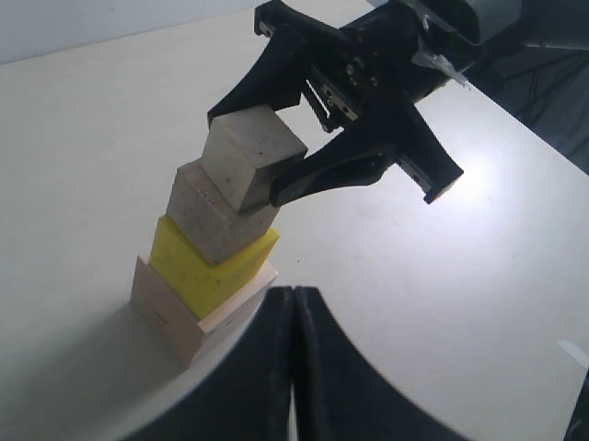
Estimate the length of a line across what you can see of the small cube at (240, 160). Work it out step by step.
True size ≈ 5.3 cm
Opposite edges: (215, 184), (283, 122)
Size in pixels = √((283 − 215)² + (184 − 122)²) = 92 px
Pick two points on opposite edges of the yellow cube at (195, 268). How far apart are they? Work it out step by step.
True size ≈ 7.8 cm
Opposite edges: (149, 263), (254, 275)
Size in pixels = √((254 − 149)² + (275 − 263)²) = 106 px
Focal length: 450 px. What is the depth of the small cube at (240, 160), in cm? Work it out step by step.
Distance from the camera = focal length × true size ÷ size in pixels = 450 × 5.3 ÷ 92 = 25.9 cm
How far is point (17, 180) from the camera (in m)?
0.43
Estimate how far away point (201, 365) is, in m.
0.39
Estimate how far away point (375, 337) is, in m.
0.46
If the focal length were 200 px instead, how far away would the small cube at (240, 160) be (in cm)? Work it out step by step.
Distance from the camera = focal length × true size ÷ size in pixels = 200 × 5.3 ÷ 92 = 11.5 cm
